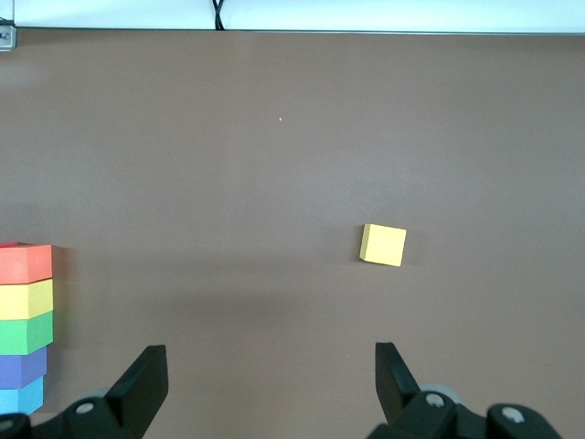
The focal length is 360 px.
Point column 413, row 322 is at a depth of 64.5 cm.
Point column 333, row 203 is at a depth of 64.8 cm.
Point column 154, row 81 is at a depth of 65.7 cm.
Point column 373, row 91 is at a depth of 64.3 cm.
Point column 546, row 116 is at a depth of 63.1 cm.
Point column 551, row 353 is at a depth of 63.5 cm.
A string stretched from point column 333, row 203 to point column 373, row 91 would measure 21.6 cm.
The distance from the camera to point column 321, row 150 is 64.8 cm.
